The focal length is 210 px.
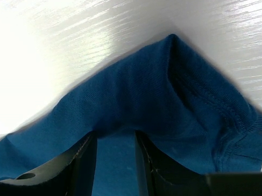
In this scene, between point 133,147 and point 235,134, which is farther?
point 133,147

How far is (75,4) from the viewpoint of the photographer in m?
0.099

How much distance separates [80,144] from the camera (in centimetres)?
11.2

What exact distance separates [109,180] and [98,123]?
0.075 m

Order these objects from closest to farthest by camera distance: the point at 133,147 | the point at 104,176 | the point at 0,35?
the point at 0,35
the point at 133,147
the point at 104,176

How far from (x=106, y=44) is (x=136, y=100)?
0.035m

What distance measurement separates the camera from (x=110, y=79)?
0.119m

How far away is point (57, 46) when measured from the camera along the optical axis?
0.383 ft

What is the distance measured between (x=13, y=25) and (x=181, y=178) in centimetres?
11.2

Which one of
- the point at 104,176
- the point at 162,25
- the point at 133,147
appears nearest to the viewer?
the point at 162,25

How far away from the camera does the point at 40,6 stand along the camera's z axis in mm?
103

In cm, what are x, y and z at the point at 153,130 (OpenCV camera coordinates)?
(1.4, 2.1, 13.4)

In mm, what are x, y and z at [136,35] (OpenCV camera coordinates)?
(2, -30, 103)

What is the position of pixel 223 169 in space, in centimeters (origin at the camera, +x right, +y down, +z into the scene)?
(6.5, 5.0, 14.8)

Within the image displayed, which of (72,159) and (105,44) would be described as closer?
(72,159)

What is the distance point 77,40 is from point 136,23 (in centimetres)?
3.3

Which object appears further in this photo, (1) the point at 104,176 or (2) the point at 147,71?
(1) the point at 104,176

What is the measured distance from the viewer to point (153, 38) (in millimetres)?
102

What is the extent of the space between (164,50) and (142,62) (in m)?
0.013

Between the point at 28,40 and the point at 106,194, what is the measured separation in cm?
16.0

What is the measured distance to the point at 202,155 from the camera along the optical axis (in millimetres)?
142

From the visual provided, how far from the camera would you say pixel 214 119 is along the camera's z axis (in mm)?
123

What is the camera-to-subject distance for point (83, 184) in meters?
0.094
